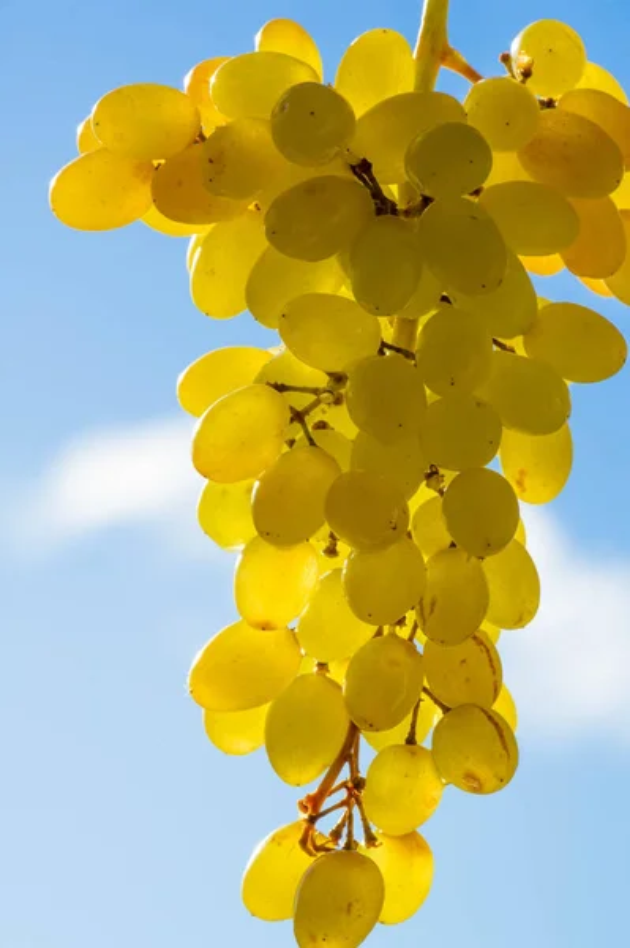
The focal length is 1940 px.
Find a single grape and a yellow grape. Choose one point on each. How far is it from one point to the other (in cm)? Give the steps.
Single grape: pixel (242, 667), depth ≈ 40.0 cm
Yellow grape: pixel (400, 130), depth ≈ 39.1 cm
Difference across the image ≈ 11.4 cm
Depth difference = 40.0 − 39.1 = 0.9 cm
Total distance = √(difference across the image² + depth difference²) = √(11.4² + 0.9²) = 11.4 cm
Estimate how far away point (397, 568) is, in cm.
38.1
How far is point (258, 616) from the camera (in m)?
0.397
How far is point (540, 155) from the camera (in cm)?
40.3
